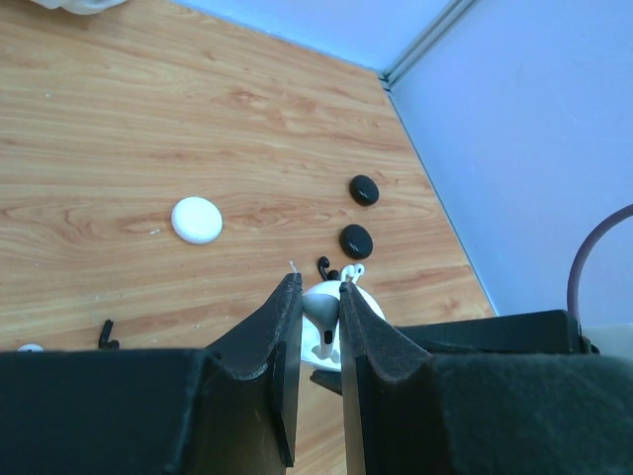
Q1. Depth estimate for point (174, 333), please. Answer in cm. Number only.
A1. 33.1

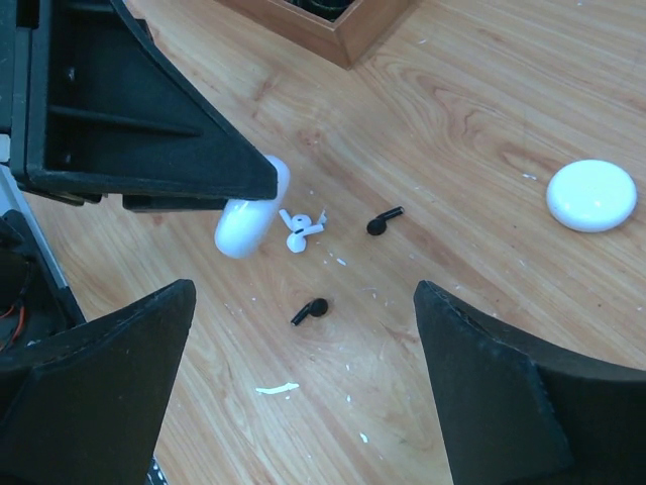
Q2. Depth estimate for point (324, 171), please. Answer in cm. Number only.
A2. 34.5

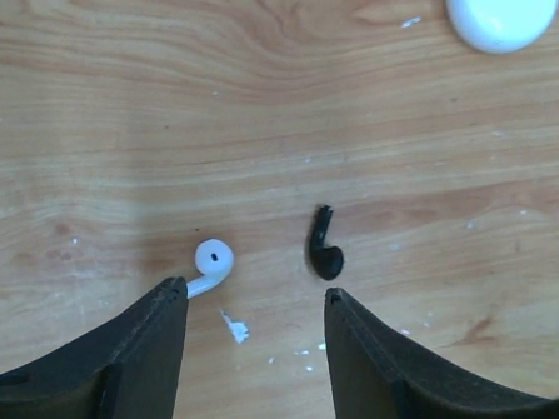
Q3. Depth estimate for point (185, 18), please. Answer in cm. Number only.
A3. 20.8

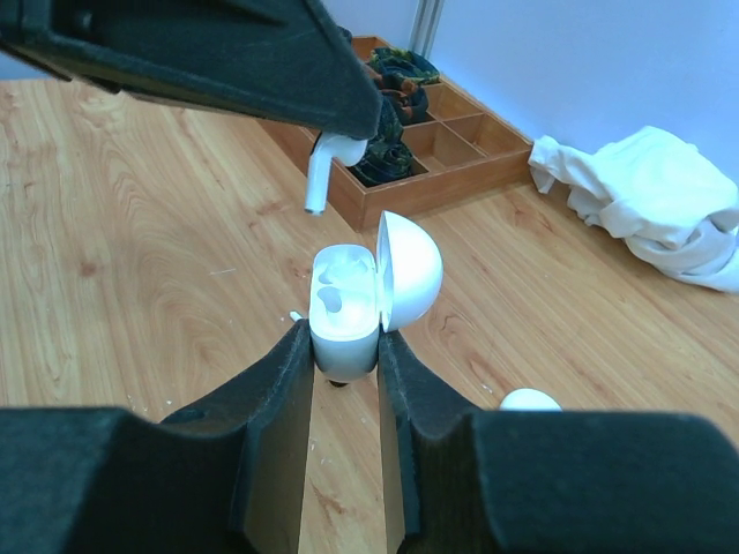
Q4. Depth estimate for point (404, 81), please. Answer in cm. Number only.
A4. 56.2

